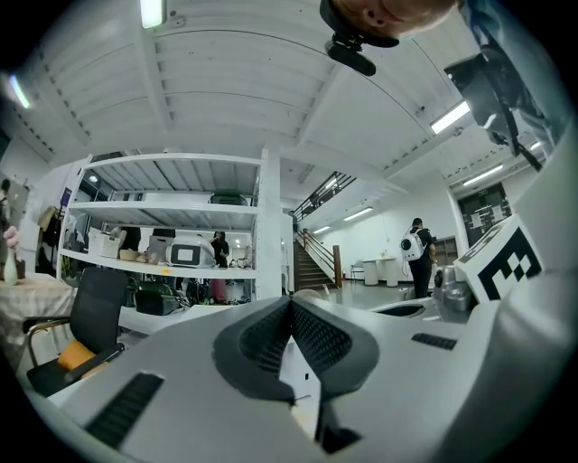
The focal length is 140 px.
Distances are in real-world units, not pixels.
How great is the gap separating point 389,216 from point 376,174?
5.496ft

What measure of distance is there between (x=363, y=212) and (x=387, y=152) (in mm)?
2141

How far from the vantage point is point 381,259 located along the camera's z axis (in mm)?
3284

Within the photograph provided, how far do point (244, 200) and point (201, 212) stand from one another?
1.172 ft

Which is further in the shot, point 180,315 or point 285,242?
point 285,242

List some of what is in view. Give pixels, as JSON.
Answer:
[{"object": "staircase", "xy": [311, 263]}]

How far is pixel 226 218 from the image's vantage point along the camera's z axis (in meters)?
1.04

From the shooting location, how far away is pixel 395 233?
3.18 m

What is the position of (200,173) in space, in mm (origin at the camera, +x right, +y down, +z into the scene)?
(-801, -524, 1053)

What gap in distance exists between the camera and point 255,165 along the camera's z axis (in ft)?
3.25

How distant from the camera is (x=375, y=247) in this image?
3.72 metres

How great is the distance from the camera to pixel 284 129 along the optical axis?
169.0cm

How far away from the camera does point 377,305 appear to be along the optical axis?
2016 mm

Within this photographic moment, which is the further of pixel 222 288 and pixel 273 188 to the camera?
pixel 222 288

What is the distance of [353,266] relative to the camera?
4282mm

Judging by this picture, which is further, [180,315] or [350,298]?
[350,298]

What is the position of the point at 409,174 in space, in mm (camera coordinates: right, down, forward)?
(2862, -1327, 2460)

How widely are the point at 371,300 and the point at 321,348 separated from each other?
3044 millimetres
